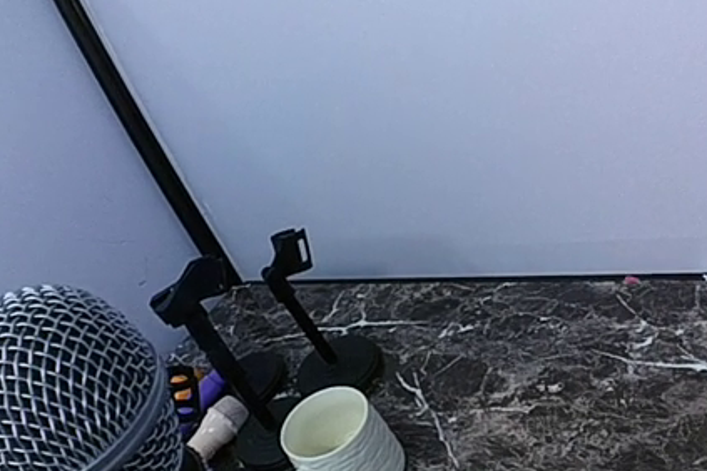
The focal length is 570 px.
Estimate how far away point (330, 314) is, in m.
0.83
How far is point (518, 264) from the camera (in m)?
0.74
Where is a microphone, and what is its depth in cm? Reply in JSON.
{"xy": [59, 418], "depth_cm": 9.9}
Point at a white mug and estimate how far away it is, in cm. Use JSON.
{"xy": [345, 451], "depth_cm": 48.3}
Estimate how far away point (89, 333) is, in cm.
11.0
